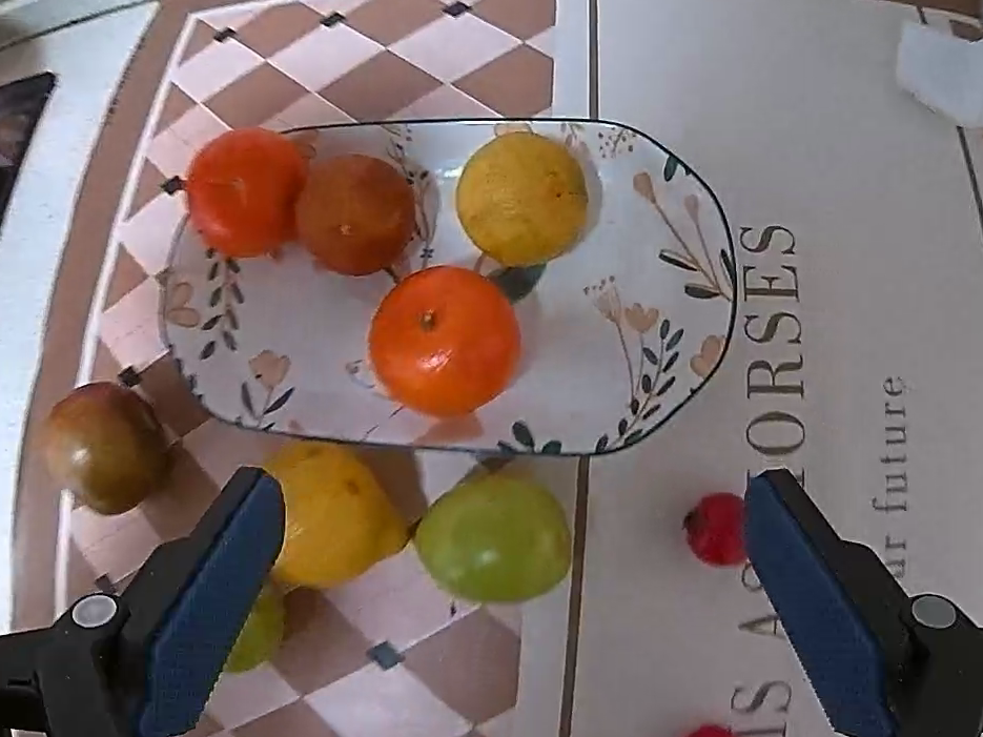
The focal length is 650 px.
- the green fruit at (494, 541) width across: 6.1 cm
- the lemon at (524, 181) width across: 5.6 cm
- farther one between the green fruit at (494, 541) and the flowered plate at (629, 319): the flowered plate
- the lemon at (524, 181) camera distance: 26.4 cm
